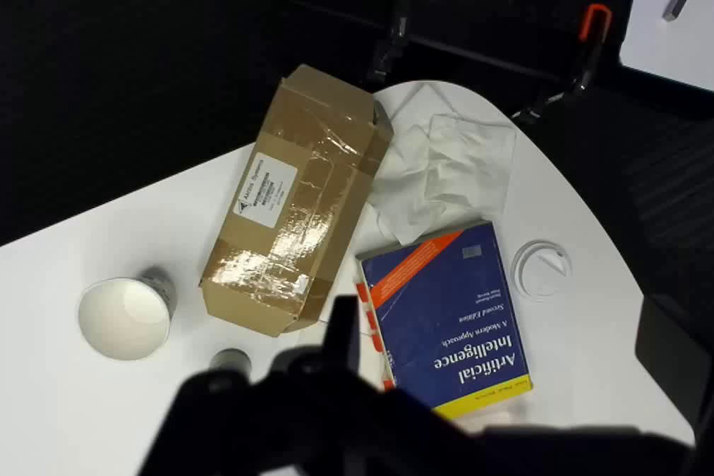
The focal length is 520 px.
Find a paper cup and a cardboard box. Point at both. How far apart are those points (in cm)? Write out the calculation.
Paper cup: pixel (124, 312), depth: about 61.9 cm
Cardboard box: pixel (325, 136), depth: about 61.2 cm
Gap in the image plane: about 32.0 cm
Depth gap = 61.9 - 61.2 = 0.7 cm
Straight-line distance = sqrt(gap in the image plane^2 + depth gap^2) = sqrt(32.0^2 + 0.7^2) = 32.0 cm
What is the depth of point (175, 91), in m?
1.316
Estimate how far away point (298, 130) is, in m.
0.608
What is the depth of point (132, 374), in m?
0.643
